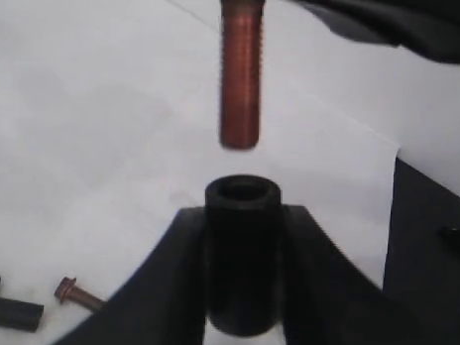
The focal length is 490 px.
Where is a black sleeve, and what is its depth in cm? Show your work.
Position in the image: (242, 277)
Endpoints: (243, 174), (243, 336)
Size in the image = 336 - 174 = 162 px
True size ~ 3.4 cm
Distance = focal length * true size / size in the image = 490 * 3.4 / 162 = 10.3 cm
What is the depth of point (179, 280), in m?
0.083
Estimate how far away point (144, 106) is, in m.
0.543
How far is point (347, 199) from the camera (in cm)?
56.8
